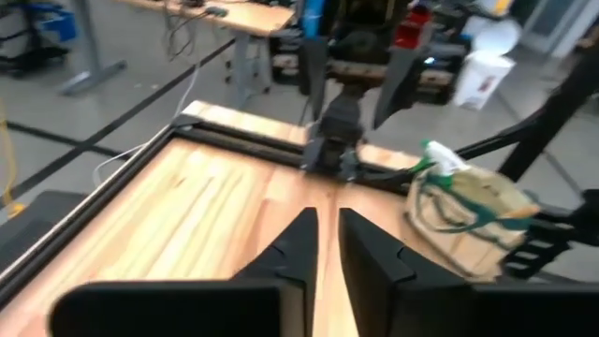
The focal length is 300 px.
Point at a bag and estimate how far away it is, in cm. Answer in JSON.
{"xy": [471, 216], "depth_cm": 48.4}
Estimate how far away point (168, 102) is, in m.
2.395
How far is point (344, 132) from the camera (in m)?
0.611
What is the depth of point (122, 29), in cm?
333.8
